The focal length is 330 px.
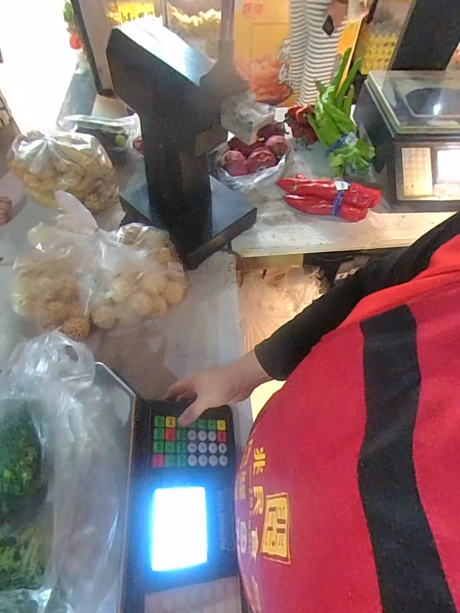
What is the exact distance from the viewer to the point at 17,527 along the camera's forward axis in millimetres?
317

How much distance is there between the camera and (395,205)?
2.707 ft

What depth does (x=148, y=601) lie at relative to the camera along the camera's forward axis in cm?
36.5

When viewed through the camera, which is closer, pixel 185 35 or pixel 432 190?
pixel 432 190

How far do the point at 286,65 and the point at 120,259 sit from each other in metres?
2.140

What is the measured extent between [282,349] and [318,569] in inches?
10.84

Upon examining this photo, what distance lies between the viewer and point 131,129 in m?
0.905

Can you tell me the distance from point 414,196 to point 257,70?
1.913 m

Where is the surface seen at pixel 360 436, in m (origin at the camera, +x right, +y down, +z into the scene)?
(0.084, 0.083, 0.210)

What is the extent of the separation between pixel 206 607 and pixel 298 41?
2421mm

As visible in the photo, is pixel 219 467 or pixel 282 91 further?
pixel 282 91

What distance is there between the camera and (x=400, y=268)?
0.340 m

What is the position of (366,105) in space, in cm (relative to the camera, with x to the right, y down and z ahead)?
(41.0, -60.5, 99.0)

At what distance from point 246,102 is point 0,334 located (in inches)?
23.83

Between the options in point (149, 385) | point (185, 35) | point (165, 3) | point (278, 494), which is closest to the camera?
point (278, 494)

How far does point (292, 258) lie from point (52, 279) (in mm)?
545

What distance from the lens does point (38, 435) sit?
1.119ft

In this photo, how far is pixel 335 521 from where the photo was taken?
20.1 centimetres

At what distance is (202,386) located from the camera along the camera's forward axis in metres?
0.485

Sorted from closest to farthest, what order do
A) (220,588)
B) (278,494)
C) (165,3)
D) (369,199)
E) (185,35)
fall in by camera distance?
(278,494), (220,588), (369,199), (165,3), (185,35)

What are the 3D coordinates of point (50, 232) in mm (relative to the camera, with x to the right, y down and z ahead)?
(-358, -147, 662)

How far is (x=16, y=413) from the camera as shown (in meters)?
0.346

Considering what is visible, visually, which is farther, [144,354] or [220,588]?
[144,354]
